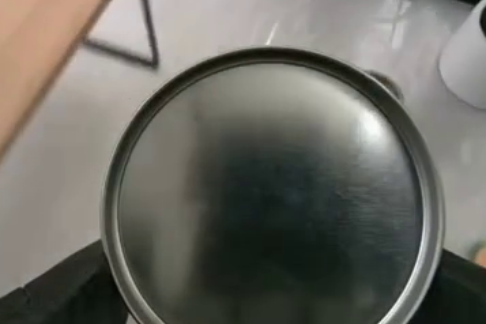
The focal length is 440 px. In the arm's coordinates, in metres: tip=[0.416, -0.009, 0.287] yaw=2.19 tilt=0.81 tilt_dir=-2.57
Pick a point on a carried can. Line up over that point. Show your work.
Carried can: at (272, 210)
Spot straight below the gripper: (262, 251)
Error right in the picture ≈ 0.000 m
Error up in the picture ≈ 0.002 m
Picture right, in the arm's axes = (cos(yaw), sin(yaw)) = (cos(2.19), sin(2.19)) = (-0.580, 0.814)
Picture up, in the arm's axes = (-sin(yaw), cos(yaw)) = (-0.814, -0.580)
Move = error right * picture right + error up * picture up = 0.000 * (-0.580, 0.814) + 0.002 * (-0.814, -0.580) = (-0.002, -0.001) m
Target = tip + move = (0.416, -0.009) + (-0.002, -0.001) = (0.414, -0.010) m
Length of the move = sqrt((-0.002)^2 + (-0.001)^2) = 0.002 m
Lined up already (within 0.02 m)? 0.002 < 0.02, so yes
